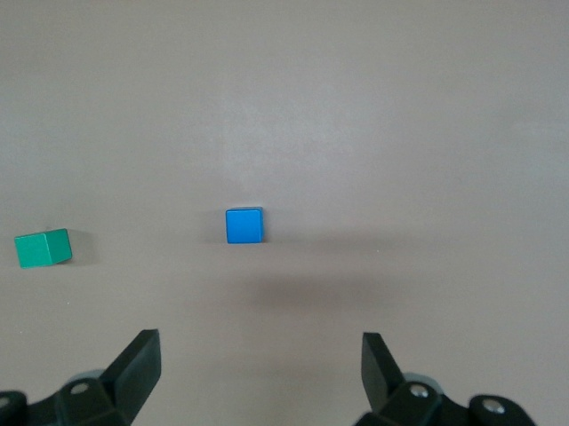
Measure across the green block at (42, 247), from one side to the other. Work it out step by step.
Real span ≈ 5.0 cm
Edges: (40, 233), (46, 265)
Span in pixels = sqrt((46 - 40)^2 + (265 - 233)^2) = 33 px
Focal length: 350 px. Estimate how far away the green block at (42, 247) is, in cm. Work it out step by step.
Distance = focal length * real span / span in pixels = 350 * 5.0 / 33 = 53.0 cm
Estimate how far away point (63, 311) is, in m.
0.570
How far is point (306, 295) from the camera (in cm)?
55.6
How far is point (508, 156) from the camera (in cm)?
52.5
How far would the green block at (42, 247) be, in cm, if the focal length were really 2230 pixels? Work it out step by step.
Distance = focal length * real span / span in pixels = 2230 * 5.0 / 33 = 337.9 cm
